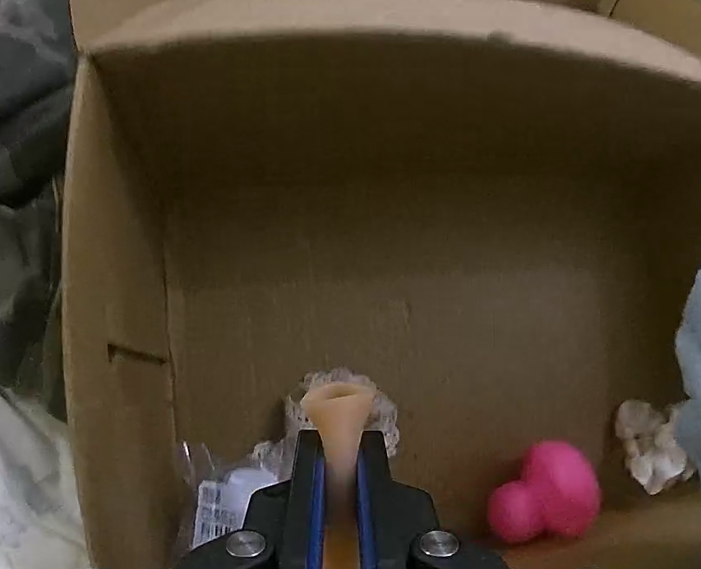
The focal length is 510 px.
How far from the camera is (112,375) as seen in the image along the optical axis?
0.131m

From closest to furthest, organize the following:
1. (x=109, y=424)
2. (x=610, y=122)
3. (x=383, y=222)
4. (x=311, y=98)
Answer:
(x=109, y=424) → (x=311, y=98) → (x=610, y=122) → (x=383, y=222)

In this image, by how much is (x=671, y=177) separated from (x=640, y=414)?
13.3cm

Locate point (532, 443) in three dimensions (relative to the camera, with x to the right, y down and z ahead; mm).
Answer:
(85, 73, 217)

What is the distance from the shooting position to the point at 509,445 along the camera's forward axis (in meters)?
0.215

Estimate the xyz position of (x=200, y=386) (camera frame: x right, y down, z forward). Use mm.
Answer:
(-63, 43, 205)

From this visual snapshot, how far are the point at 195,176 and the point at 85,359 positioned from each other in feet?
0.385

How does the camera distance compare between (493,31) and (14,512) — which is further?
(14,512)

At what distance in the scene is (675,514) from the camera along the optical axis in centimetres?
18.2

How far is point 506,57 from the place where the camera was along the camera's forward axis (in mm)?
145

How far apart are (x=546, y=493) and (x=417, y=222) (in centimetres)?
13.3

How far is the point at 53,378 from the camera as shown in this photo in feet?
0.599

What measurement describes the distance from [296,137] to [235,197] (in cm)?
5.0

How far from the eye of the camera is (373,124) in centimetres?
18.6

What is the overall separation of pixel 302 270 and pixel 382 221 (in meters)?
0.043

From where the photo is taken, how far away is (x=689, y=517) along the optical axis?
0.174 metres

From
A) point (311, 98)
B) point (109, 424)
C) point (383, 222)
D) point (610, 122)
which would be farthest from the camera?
point (383, 222)

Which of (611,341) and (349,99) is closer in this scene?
(349,99)

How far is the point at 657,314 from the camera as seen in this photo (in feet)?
0.796

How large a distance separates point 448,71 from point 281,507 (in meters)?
0.136

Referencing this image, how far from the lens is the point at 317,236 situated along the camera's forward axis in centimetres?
22.7

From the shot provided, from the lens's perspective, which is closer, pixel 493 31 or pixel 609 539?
pixel 493 31

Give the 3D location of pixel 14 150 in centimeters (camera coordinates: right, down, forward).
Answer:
(-15.8, -6.6, 19.6)
